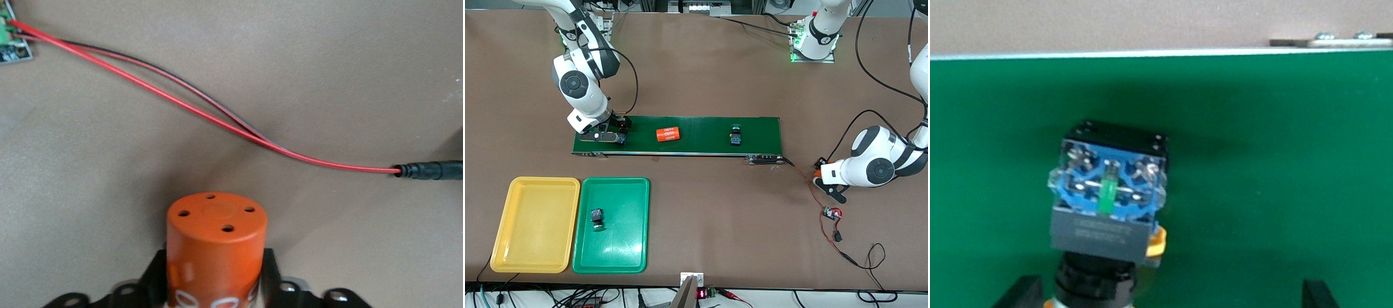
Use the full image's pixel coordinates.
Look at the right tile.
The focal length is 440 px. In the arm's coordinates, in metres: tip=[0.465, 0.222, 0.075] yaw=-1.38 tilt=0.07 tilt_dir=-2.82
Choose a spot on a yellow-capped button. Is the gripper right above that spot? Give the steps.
Yellow-capped button: at (1103, 248)
Going straight down, the gripper lands at: (1177, 272)
Offset right in the picture ≈ -0.024 m
Offset up in the picture ≈ 0.022 m
Picture right, in the arm's axes = (cos(yaw), sin(yaw)) = (cos(-1.38), sin(-1.38)) = (0.190, -0.982)
Picture up, in the arm's axes = (-sin(yaw), cos(yaw)) = (0.982, 0.190)
Move = offset right × picture right + offset up × picture up = -0.024 × (0.190, -0.982) + 0.022 × (0.982, 0.190) = (0.017, 0.028) m
Target = tip + move = (0.465, 0.222) + (0.017, 0.028) = (0.482, 0.250) m
Length of the move = √(0.017² + 0.028²) = 0.033 m
Lined up (within 0.02 m)? 0.033 ≥ 0.02, so no
